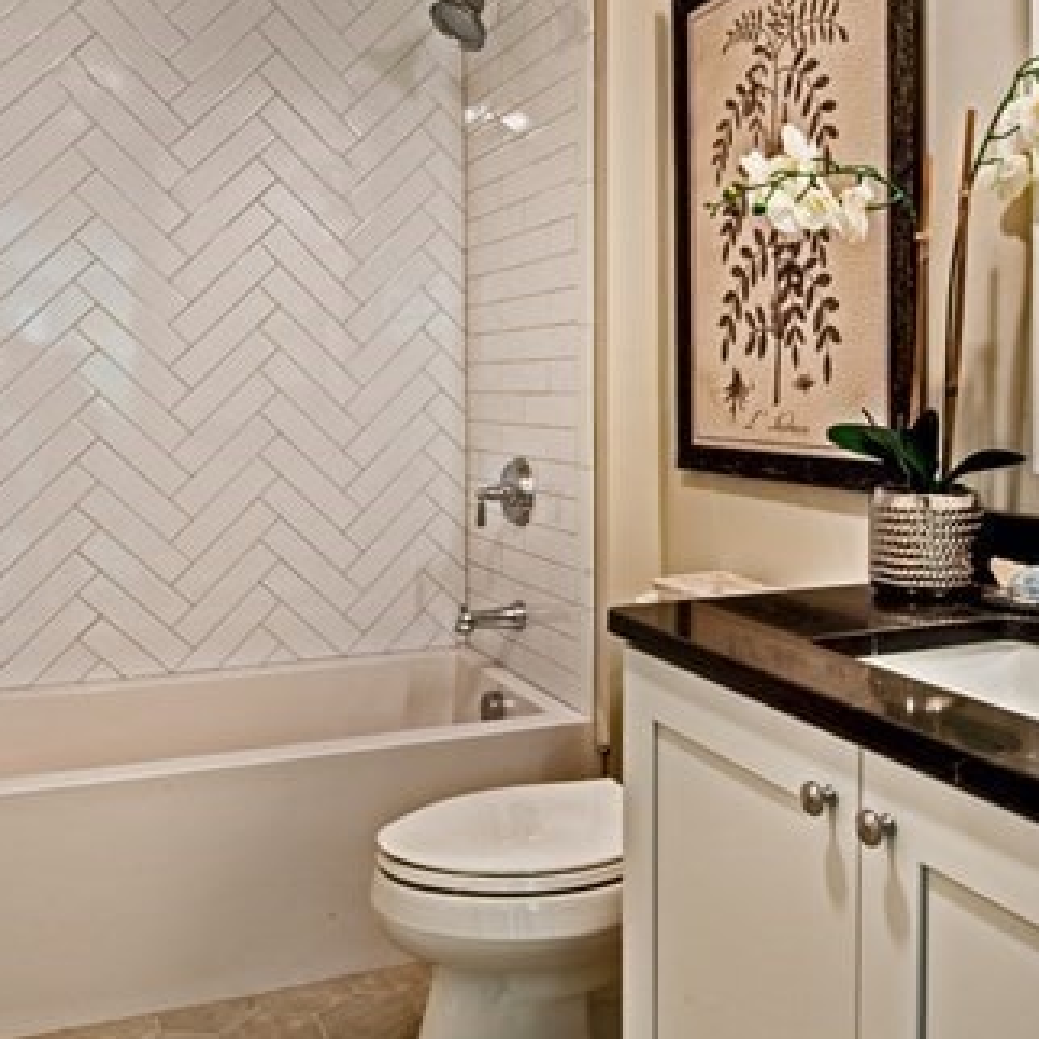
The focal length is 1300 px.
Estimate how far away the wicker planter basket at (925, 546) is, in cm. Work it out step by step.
Opposite edges: (925, 492), (925, 603)
True size ≈ 14.8 cm
Size in the image = 603 − 492 = 111 px
Depth = focal length × true size ÷ size in the image = 1300 × 14.8 ÷ 111 = 173.3 cm
